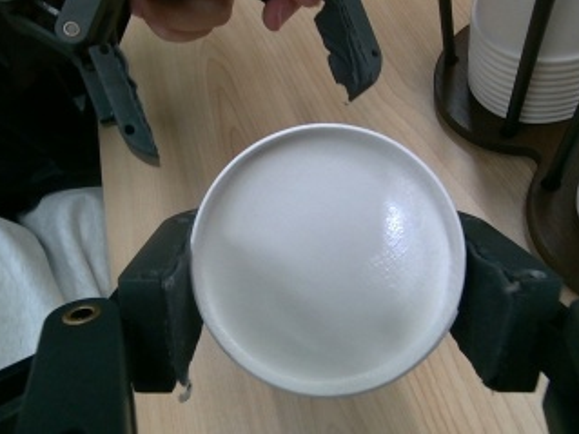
distance from camera to pixel (253, 287):
3.3 in
nearest to cam (pixel (271, 124)|pixel (171, 66)):
pixel (271, 124)
nearer item, pixel (460, 115) vs pixel (376, 197):
pixel (376, 197)
straight-line distance pixel (171, 66) to pixel (271, 124):
5.5 in
pixel (496, 182) depth value:
8.8 in
depth reading for pixel (322, 89):
11.6 in
